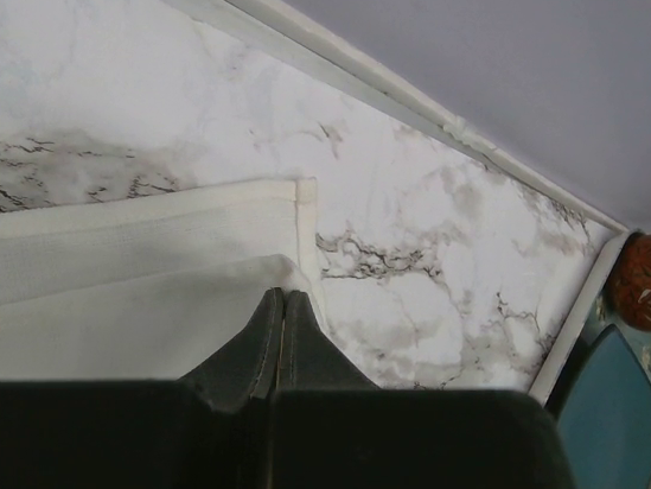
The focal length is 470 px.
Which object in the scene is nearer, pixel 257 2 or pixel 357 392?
pixel 357 392

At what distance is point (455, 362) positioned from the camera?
0.947ft

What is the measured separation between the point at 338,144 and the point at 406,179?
5.0cm

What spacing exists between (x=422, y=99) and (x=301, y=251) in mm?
122

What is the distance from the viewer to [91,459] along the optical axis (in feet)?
0.097

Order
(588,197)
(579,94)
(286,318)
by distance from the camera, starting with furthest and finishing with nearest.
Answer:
(588,197), (579,94), (286,318)

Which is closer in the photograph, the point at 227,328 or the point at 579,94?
the point at 227,328

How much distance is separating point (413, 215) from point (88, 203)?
0.166 m

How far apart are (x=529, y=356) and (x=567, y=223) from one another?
0.361 ft

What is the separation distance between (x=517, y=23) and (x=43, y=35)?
0.180 meters

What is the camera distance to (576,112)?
25.9cm

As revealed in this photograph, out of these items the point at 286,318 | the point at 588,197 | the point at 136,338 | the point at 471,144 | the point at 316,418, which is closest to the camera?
the point at 316,418

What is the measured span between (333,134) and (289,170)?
3.1 centimetres

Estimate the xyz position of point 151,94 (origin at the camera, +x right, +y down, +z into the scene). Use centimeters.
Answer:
(-6.5, -5.6, 16.9)

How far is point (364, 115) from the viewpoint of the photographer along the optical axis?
9.26 inches

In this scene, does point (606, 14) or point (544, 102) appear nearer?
point (606, 14)

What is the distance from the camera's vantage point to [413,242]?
0.261 metres

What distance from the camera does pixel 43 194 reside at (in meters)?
0.149

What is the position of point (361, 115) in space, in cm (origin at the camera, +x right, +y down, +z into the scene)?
(1.8, -6.4, 23.4)

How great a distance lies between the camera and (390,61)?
0.242m

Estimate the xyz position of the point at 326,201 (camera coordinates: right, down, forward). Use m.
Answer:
(0.000, -0.021, 0.222)

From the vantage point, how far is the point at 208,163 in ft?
0.605

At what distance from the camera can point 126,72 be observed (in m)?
0.164
